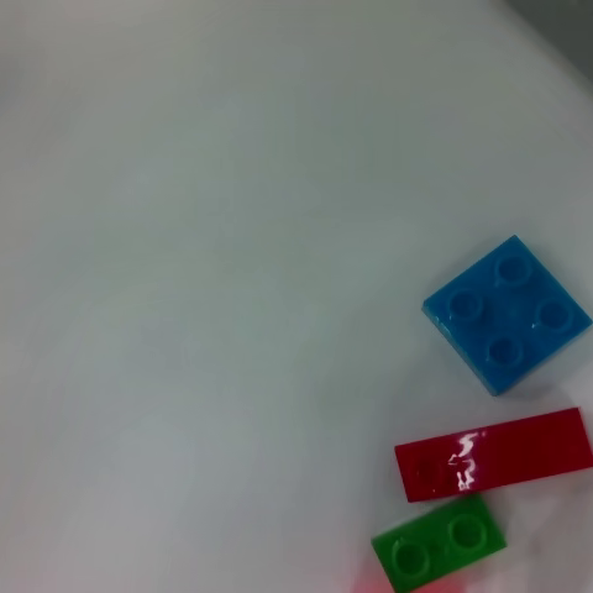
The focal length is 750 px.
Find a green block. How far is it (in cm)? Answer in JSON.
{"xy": [437, 541], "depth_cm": 19.6}
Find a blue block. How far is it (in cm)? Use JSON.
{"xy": [508, 313], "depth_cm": 20.4}
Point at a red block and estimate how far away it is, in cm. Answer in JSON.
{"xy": [496, 454], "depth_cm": 19.6}
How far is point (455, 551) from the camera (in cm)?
19.6
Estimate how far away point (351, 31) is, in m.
0.24
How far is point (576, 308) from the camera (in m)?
0.20
